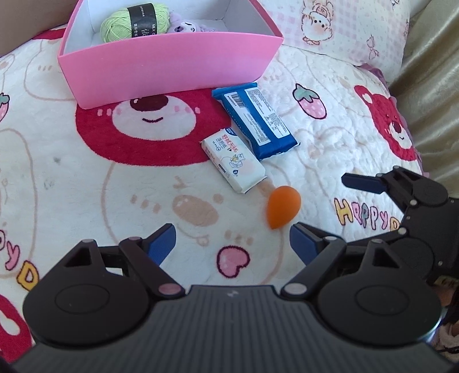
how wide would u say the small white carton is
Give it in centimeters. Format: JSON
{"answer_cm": 4.5}
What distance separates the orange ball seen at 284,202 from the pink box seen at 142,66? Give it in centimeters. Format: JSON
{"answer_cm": 23.3}
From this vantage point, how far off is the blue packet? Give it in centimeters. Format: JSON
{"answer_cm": 28.6}
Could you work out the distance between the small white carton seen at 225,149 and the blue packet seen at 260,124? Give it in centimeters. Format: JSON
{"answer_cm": 6.6}
